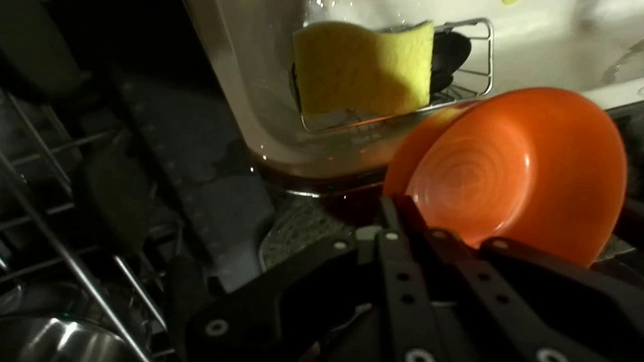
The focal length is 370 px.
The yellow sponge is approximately 2.6 inches in width.
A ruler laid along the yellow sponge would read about 4.5 inches.
